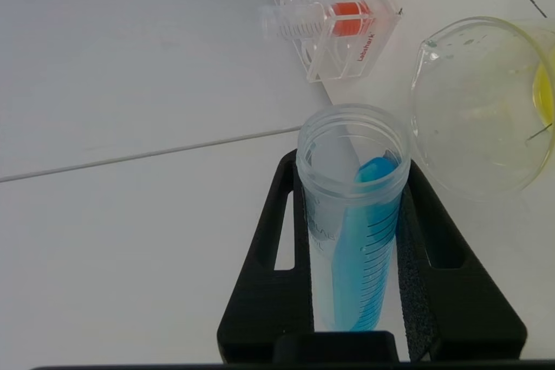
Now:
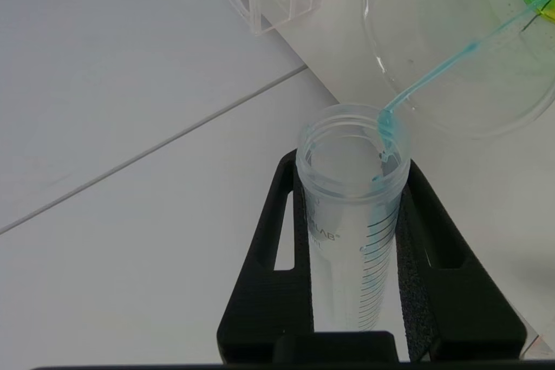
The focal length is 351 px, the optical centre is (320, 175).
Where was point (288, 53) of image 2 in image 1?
[327, 105]
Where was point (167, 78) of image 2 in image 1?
[219, 95]
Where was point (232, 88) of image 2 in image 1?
[271, 119]
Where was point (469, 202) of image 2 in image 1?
hidden
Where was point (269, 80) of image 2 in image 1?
[305, 123]
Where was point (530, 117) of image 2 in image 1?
[522, 212]
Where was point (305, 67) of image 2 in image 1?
hidden
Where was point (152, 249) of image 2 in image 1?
[157, 235]
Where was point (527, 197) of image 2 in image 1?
[506, 284]
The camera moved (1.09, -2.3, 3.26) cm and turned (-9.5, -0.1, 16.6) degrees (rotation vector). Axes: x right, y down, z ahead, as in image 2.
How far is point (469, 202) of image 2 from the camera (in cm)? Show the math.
In image 1: hidden, so can't triangulate
Depth ≈ 34.7 cm
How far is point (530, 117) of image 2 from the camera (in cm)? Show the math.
In image 1: (522, 212)
Lens distortion: small
Corrected for the turn = (522, 212) rotated by (9.5, 0.1, -16.6) degrees = (519, 94)
Shift in y = 94 − 117 = -23 px
Pixels from centre = 94 − 175 = -81 px
Depth = (focal length × move down − pixels from centre × move ahead) / shift = (351 × (-2.3) − (-81) × 3.26) / (-23) = (-807.3 − (-264.06)) / (-23) = -543.24 / (-23) = 23.6 cm
